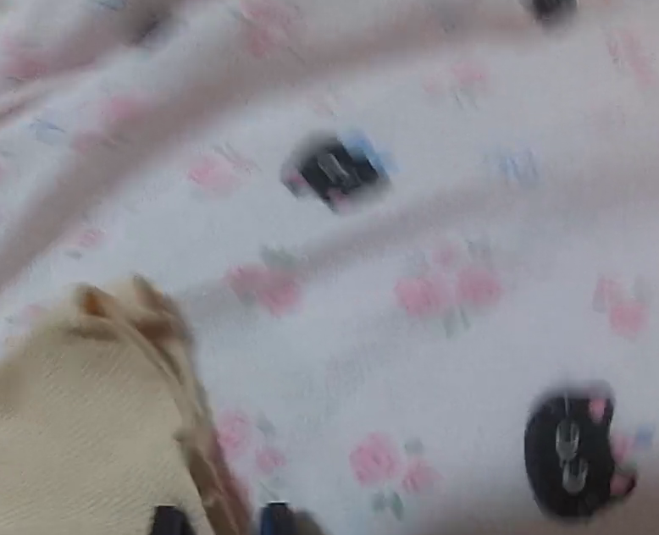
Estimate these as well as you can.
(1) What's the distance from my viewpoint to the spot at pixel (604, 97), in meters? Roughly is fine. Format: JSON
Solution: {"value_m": 0.16}
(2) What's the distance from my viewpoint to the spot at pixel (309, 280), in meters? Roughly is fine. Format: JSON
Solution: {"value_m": 0.14}
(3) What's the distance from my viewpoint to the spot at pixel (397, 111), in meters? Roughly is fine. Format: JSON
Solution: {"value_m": 0.17}
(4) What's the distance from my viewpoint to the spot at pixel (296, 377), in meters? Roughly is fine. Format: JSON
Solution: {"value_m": 0.13}
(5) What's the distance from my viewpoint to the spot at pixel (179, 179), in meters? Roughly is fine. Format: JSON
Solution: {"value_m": 0.18}
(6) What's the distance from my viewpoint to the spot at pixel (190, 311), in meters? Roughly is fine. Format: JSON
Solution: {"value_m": 0.15}
